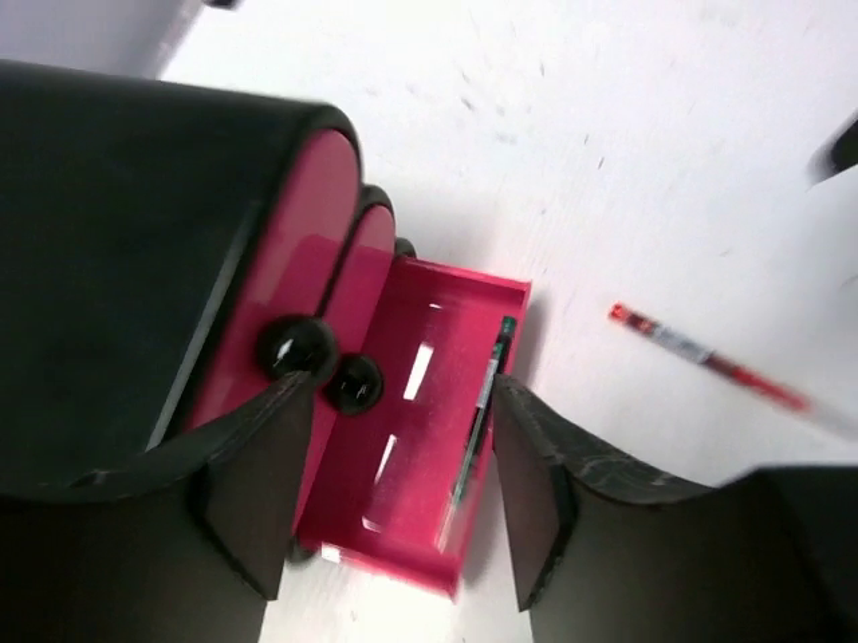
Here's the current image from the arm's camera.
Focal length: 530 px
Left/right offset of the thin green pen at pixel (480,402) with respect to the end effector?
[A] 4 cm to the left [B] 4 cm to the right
[B] 4 cm to the right
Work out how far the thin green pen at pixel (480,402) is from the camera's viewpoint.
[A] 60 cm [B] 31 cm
[B] 31 cm
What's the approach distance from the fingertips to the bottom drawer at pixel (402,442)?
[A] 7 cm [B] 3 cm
[A] 7 cm
